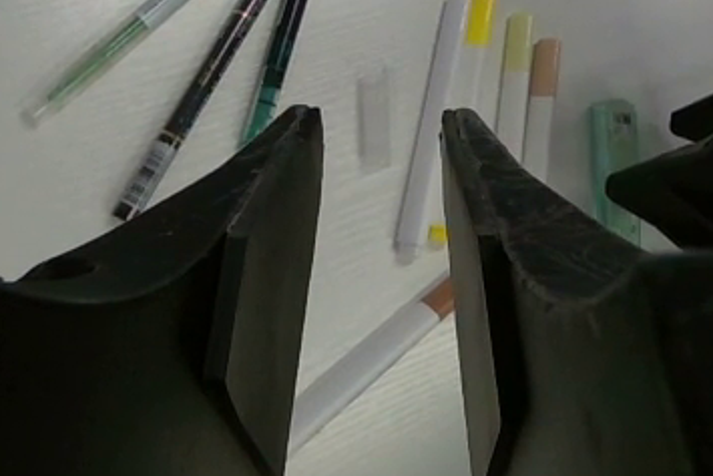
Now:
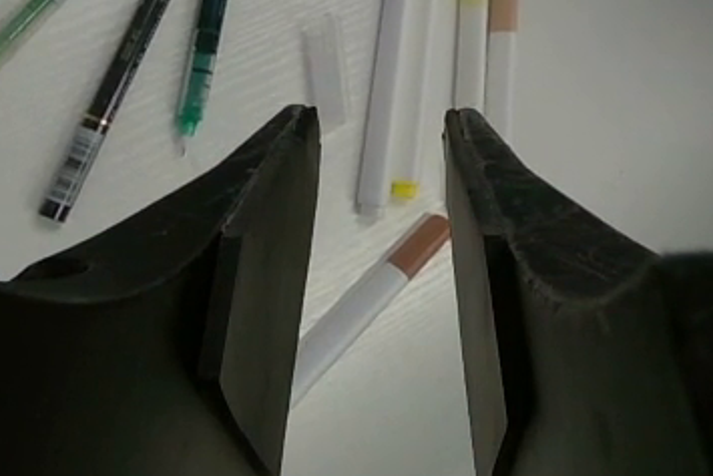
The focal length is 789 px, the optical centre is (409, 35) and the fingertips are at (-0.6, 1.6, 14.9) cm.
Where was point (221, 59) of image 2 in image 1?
[285, 95]
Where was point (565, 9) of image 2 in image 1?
[602, 82]
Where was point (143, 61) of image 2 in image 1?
[216, 88]
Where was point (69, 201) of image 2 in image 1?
[140, 206]
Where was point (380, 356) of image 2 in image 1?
[407, 394]
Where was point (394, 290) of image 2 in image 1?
[425, 328]
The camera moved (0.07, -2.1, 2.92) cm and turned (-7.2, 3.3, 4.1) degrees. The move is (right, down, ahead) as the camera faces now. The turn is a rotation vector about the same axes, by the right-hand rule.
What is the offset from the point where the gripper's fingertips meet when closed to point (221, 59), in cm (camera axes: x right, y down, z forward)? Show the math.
In image 1: (285, 95)
Lens distortion: small
With the camera's turn undone = (285, 95) rotated by (7.2, -3.3, -4.1) degrees = (239, 6)
Shift in y = 6 - 59 = -53 px
Pixels from centre = 6 - 35 = -29 px
Depth = (focal length · move down - pixels from centre · move ahead) / shift = (789 · (-2.1) - (-29) · 2.92) / (-53) = (-1656.9 - (-84.68)) / (-53) = -1572.22 / (-53) = 29.7 cm
Right of the camera = (x - centre x) · depth / focal length = (221 - 409) · 29.7 / 789 = -7.1 cm
Down from the camera = (y - centre y) · depth / focal length = (59 - 35) · 29.7 / 789 = 0.9 cm
Offset = (right, down, depth) - fingertips = (-7.1, 0.9, 29.7) - (-0.6, 1.6, 14.9) = (-6.5, -0.7, 14.8) cm
Would the fingertips close on that exact spot? no
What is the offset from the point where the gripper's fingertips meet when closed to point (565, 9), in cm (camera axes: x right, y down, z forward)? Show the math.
In image 1: (602, 82)
Lens distortion: small
With the camera's turn undone = (602, 82) rotated by (7.2, -3.3, -4.1) degrees = (554, -29)
Shift in y = -29 - 9 = -38 px
Pixels from centre = -29 - 35 = -64 px
Depth = (focal length · move down - pixels from centre · move ahead) / shift = (789 · (-2.1) - (-64) · 2.92) / (-38) = (-1656.9 - (-186.88)) / (-38) = -1470.02 / (-38) = 38.7 cm
Right of the camera = (x - centre x) · depth / focal length = (565 - 409) · 38.7 / 789 = 7.7 cm
Down from the camera = (y - centre y) · depth / focal length = (9 - 35) · 38.7 / 789 = -1.3 cm
Offset = (right, down, depth) - fingertips = (7.7, -1.3, 38.7) - (-0.6, 1.6, 14.9) = (8.3, -2.9, 23.8) cm
Would the fingertips close on that exact spot? no
